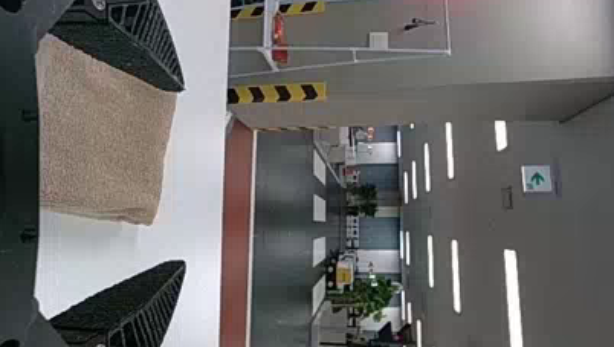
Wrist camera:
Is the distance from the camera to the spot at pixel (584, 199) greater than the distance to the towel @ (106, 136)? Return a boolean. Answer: true
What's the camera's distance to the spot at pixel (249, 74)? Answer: I'd say 7.8ft.
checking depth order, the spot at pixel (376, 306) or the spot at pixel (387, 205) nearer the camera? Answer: The closer one is the spot at pixel (376, 306).
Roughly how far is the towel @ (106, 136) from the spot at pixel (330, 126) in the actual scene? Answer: Around 9.1ft.
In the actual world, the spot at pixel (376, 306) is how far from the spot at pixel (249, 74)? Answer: Approximately 27.0ft.
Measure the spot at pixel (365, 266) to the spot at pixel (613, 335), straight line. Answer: Around 32.6ft, point to point.
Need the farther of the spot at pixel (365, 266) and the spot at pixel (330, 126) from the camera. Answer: The spot at pixel (365, 266) is the more distant one.
